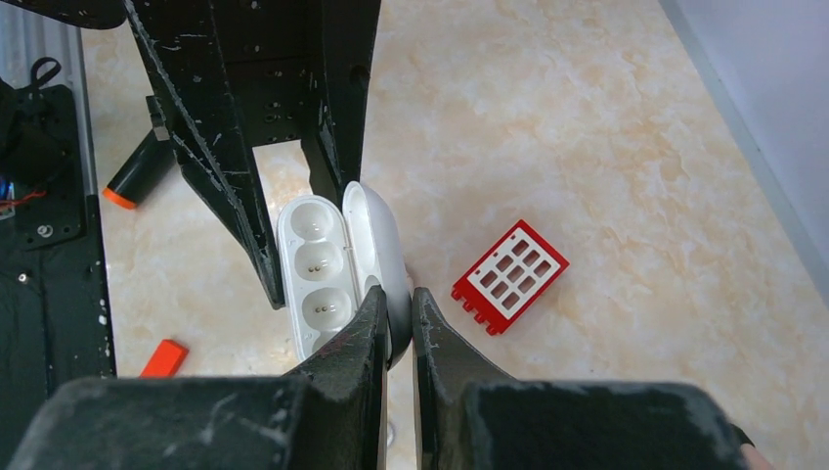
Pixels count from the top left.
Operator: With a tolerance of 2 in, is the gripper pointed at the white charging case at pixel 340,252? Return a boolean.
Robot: True
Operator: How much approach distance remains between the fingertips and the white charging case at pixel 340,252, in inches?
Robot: I'd say 0.5 in.
